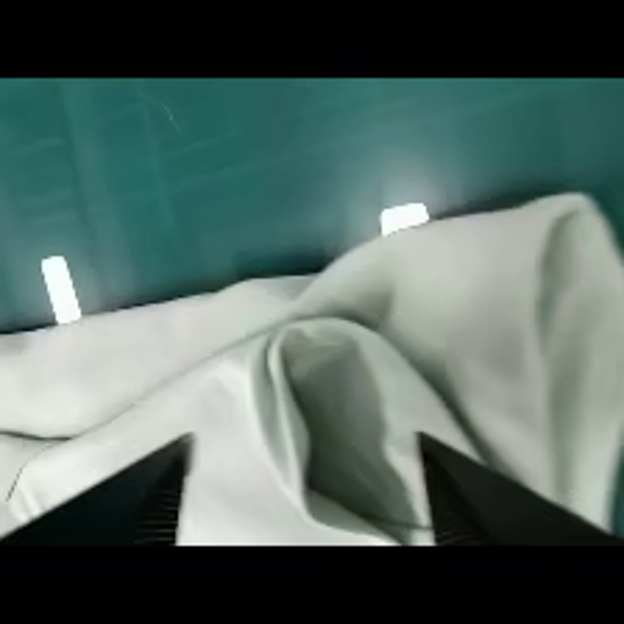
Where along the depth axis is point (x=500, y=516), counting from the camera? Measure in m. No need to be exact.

0.12

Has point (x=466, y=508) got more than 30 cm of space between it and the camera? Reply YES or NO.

NO.

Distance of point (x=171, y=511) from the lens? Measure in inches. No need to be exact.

6

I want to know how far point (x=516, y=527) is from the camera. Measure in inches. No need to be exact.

4

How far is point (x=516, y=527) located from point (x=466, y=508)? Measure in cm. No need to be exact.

2

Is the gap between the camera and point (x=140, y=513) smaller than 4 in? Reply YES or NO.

NO.

